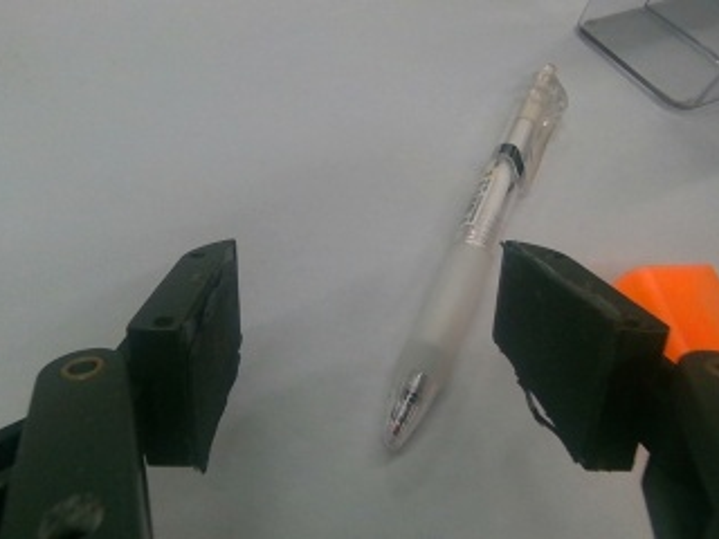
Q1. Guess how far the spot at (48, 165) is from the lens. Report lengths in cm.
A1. about 13.6 centimeters

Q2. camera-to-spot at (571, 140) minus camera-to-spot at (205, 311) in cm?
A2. about 10.1 centimeters

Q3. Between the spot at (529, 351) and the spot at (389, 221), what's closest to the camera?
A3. the spot at (529, 351)

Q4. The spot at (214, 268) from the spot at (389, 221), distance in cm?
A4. about 7.1 centimeters

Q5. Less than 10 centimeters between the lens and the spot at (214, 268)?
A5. yep

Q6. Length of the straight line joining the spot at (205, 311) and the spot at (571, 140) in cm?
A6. about 14.8 centimeters

